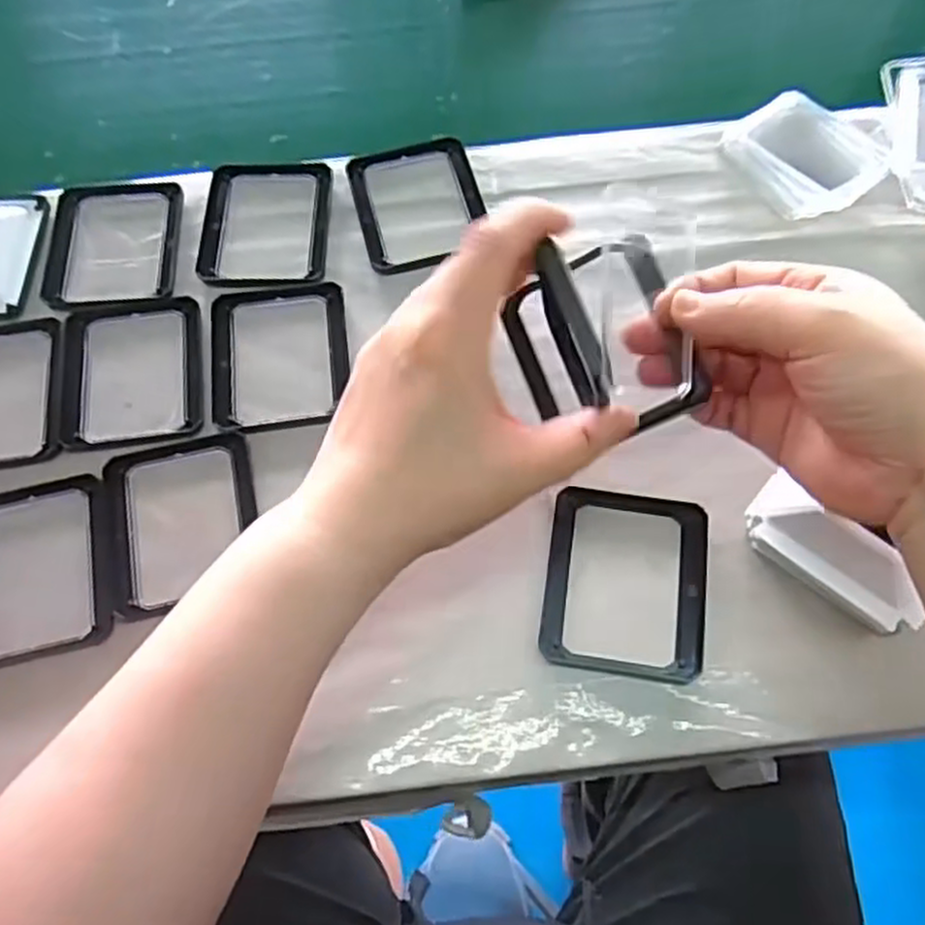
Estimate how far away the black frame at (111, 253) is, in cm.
41.8
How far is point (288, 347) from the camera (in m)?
0.383
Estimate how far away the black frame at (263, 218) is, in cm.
42.3
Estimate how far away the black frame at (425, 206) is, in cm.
42.5
